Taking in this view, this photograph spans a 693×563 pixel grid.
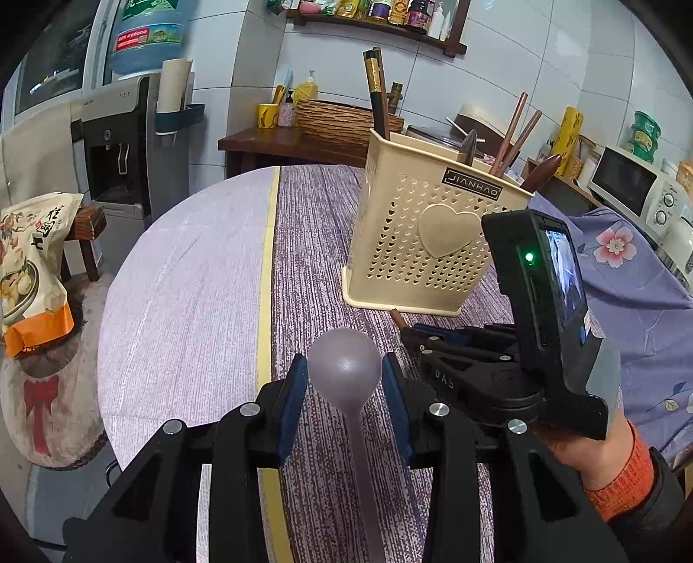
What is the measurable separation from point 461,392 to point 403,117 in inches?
47.64

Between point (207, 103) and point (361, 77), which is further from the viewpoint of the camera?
point (361, 77)

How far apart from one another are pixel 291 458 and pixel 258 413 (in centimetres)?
9.8

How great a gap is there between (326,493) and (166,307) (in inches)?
7.94

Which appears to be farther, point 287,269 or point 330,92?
point 330,92

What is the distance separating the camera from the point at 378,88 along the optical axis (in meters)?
0.17

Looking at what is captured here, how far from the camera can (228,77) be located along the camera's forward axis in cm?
58.8

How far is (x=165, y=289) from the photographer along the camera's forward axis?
21.8cm

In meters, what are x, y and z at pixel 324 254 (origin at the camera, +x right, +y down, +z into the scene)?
(-0.025, -0.042, 0.303)

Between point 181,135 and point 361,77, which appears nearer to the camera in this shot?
point 181,135

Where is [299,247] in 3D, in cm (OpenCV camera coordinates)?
(-5.5, -5.1, 30.6)

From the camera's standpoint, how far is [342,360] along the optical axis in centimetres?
11.0

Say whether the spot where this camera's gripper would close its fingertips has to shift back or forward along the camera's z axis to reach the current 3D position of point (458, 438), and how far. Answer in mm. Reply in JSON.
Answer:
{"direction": "back", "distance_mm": 71}

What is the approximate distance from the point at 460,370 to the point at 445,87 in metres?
1.25

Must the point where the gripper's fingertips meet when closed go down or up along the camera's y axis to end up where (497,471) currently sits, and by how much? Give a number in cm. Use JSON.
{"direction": "down", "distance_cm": 1.6}

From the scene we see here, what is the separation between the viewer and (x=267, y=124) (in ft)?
2.92

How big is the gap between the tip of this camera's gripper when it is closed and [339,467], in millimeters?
78

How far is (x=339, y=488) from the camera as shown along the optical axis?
13.1 centimetres

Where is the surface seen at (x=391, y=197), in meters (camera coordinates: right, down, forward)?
(0.032, -0.067, 0.178)

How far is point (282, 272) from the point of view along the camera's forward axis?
0.880ft

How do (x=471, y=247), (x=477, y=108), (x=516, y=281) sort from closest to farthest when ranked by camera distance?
(x=516, y=281) < (x=471, y=247) < (x=477, y=108)

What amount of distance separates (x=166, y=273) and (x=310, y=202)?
0.812 feet

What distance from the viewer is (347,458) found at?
0.15 m

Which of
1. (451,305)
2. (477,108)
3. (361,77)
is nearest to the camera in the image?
(451,305)

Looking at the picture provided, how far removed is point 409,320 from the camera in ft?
0.83

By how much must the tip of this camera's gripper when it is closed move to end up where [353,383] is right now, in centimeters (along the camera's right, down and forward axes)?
(0.3, 0.4, -2.4)

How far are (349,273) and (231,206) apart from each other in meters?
0.22
